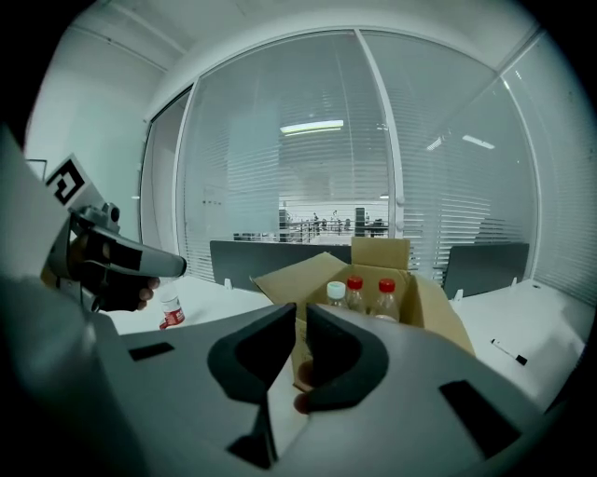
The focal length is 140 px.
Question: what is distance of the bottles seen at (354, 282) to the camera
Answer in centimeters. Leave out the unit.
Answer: 26.7

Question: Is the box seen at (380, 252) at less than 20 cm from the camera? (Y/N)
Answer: N

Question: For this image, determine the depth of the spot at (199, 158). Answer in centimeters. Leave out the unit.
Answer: 71.2

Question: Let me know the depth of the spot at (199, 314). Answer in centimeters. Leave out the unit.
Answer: 42.7

